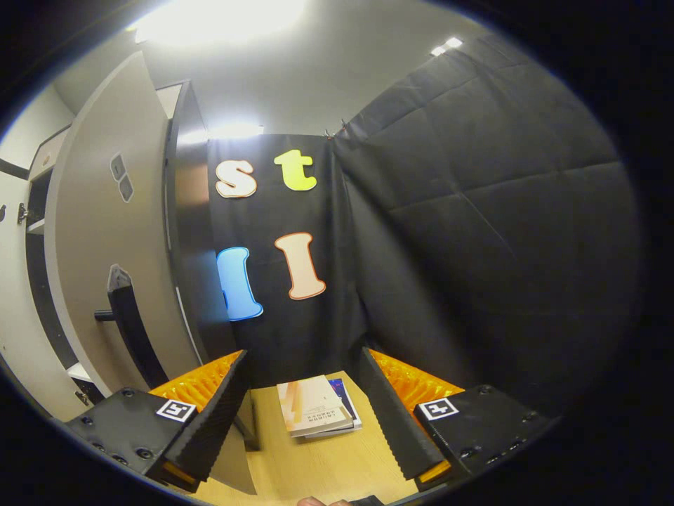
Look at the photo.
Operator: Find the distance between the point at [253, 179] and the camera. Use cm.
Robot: about 91.2 cm
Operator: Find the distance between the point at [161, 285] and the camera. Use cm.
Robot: about 22.8 cm
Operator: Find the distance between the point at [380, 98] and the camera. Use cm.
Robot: about 73.4 cm
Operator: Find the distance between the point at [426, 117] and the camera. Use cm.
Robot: about 57.1 cm
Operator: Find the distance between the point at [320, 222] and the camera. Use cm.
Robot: about 105.3 cm
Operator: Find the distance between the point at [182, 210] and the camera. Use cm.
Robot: about 30.5 cm
